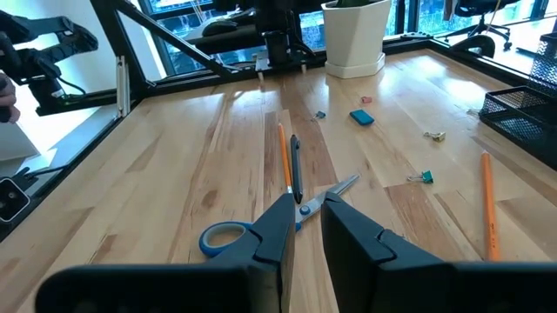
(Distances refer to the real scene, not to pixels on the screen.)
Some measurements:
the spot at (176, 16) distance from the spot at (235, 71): 3260 mm
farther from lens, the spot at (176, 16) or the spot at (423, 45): the spot at (176, 16)
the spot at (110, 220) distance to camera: 342 mm
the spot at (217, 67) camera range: 731 mm
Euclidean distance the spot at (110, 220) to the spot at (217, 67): 499 mm
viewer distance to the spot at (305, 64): 721 mm
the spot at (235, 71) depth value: 737 mm
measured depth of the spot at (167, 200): 359 mm
